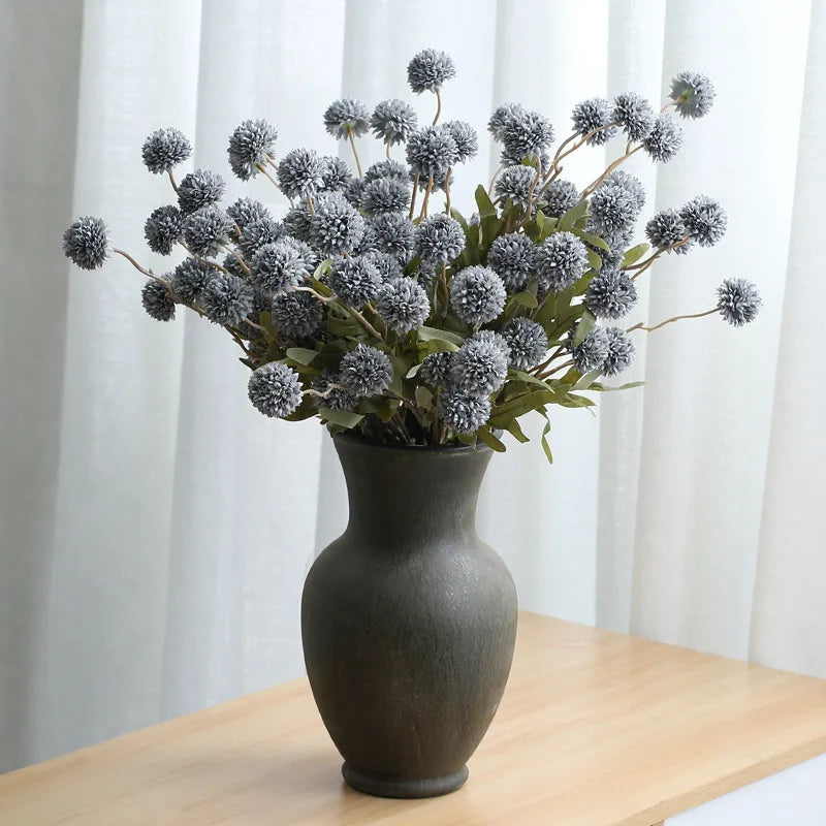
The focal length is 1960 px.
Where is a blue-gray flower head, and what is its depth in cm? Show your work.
Location: (279, 267)
Edges: (252, 276), (310, 261)
Span in pixels = √((310 − 252)² + (276 − 261)²) = 60 px
True span ≈ 4.2 cm
Distance from the camera = focal length × true span ÷ span in pixels = 1960 × 4.2 ÷ 60 = 137.2 cm
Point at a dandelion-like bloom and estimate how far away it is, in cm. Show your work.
Location: (335, 225)
Edges: (330, 192), (340, 253)
Span in pixels = √((340 − 330)² + (253 − 192)²) = 62 px
True span ≈ 4.4 cm
Distance from the camera = focal length × true span ÷ span in pixels = 1960 × 4.4 ÷ 62 = 139.1 cm
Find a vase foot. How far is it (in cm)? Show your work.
Location: (403, 785)
Edges: (344, 779), (463, 785)
Span in pixels = √((463 − 344)² + (785 − 779)²) = 119 px
True span ≈ 9.5 cm
Distance from the camera = focal length × true span ÷ span in pixels = 1960 × 9.5 ÷ 119 = 156.5 cm
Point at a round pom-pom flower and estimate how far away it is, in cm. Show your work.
Location: (251, 148)
Edges: (237, 176), (263, 120)
Span in pixels = √((263 − 237)² + (176 − 120)²) = 62 px
True span ≈ 4.6 cm
Distance from the camera = focal length × true span ÷ span in pixels = 1960 × 4.6 ÷ 62 = 145.4 cm
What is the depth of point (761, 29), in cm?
197.7
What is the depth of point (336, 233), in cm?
141.5
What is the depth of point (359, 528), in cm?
155.0
